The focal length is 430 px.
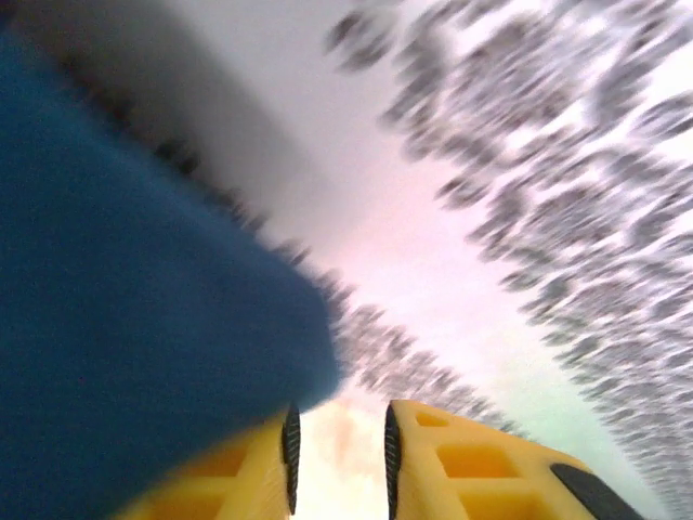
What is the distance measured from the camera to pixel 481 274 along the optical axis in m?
0.176

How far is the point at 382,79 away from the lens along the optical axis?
0.110 m

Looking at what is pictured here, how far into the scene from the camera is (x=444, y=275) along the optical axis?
0.180 metres

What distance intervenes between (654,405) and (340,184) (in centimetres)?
26.6

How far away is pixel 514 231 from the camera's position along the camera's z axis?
15.1 centimetres

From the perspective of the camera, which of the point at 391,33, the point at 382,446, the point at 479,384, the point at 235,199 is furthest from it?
the point at 382,446

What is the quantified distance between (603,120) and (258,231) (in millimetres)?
121

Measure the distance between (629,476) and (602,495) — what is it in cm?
50.1

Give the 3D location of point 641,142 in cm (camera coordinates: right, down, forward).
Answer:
(8.2, -3.3, 11.5)

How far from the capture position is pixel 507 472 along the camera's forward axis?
0.069 m

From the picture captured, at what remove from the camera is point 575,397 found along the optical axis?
27.6 centimetres

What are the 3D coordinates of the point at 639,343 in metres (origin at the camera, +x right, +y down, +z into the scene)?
(0.147, 0.039, 0.207)

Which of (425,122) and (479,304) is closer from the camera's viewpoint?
(425,122)

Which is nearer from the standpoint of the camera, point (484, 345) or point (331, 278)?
point (331, 278)

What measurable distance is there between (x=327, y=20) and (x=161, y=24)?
42mm

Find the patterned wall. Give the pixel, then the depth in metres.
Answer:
[562, 185], 0.131 metres

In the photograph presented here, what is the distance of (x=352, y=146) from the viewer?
12.9 centimetres

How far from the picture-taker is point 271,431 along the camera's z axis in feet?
0.247
